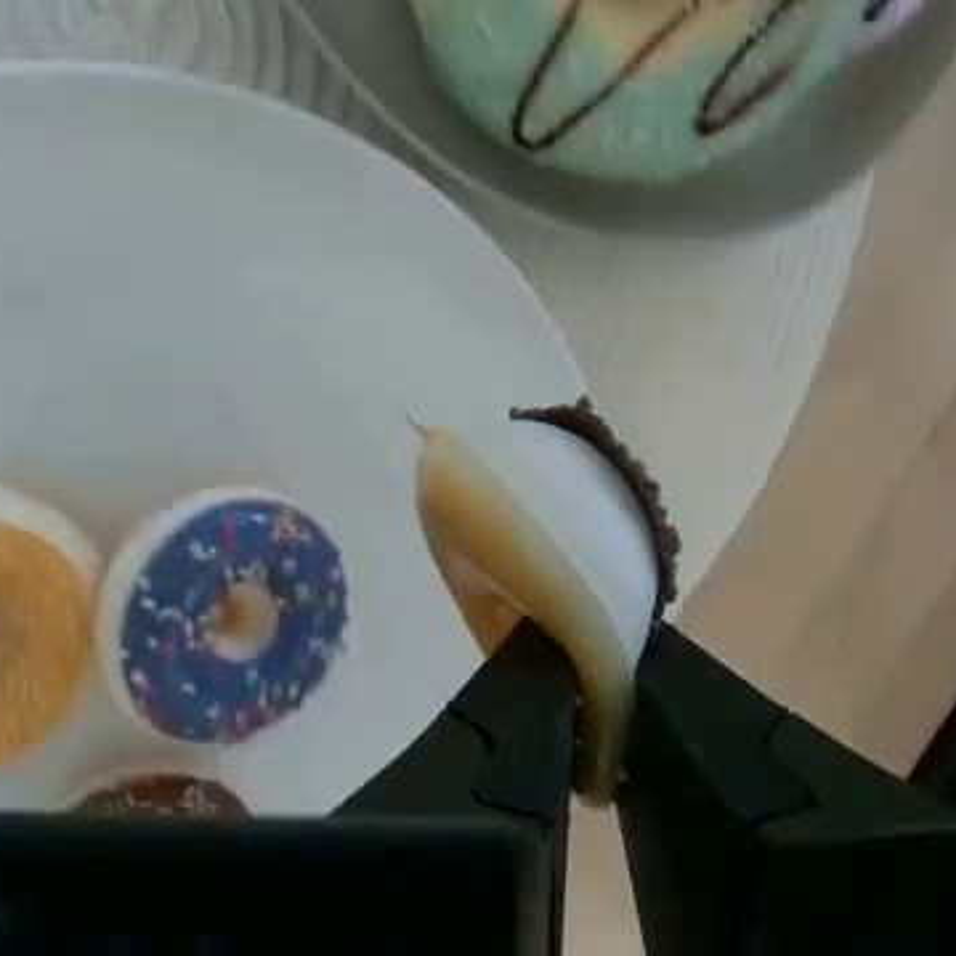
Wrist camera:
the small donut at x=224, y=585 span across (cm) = 4.6
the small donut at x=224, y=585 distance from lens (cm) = 15.4
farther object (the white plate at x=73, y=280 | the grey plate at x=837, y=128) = grey plate
